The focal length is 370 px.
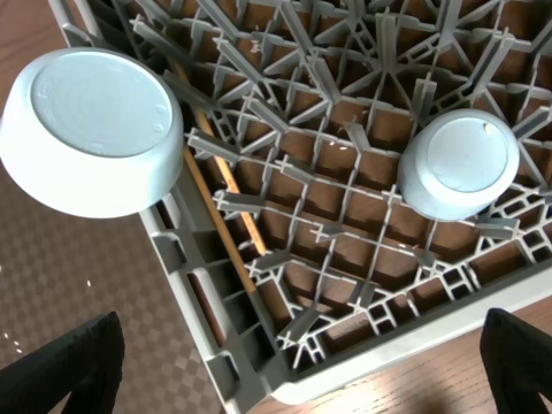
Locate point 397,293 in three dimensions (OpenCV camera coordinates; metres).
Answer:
(0.100, 0.072, 0.301)

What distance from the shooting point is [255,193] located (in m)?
0.35

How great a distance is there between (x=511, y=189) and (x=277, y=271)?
20.3cm

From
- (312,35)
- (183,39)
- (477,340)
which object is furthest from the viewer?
(183,39)

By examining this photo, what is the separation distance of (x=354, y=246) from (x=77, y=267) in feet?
0.97

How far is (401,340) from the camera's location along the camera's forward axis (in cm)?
28.4

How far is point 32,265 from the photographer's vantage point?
0.43m

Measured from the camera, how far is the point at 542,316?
0.909 ft

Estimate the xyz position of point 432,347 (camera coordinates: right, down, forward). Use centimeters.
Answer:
(13.2, 11.9, 30.4)

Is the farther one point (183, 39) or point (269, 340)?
point (183, 39)

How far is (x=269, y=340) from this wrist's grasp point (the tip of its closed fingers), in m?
0.26

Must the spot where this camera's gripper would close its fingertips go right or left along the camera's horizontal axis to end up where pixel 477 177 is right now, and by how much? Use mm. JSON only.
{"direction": "right", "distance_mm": 107}

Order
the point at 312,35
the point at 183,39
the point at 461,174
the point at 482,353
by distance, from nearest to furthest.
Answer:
the point at 482,353 < the point at 461,174 < the point at 312,35 < the point at 183,39

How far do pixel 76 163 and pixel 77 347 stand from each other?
178 millimetres

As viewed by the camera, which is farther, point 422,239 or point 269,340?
point 269,340

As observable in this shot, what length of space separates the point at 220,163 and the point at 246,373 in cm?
17.9

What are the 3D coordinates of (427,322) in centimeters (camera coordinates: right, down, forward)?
(11.7, 9.0, 28.1)

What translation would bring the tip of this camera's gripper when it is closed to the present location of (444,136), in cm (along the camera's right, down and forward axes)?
(9.0, -7.5, 11.3)

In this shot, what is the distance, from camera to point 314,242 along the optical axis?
0.33 m

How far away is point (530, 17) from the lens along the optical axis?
27.8cm

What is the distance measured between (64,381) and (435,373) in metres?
0.30

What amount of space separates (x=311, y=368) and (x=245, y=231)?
0.436 ft

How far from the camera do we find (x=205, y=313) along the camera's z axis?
27.6cm

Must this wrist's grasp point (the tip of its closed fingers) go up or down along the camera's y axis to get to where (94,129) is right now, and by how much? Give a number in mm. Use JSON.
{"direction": "up", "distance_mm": 82}

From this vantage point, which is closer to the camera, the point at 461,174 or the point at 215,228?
the point at 461,174

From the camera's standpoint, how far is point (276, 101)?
0.34 meters

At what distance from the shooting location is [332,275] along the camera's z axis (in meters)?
0.32
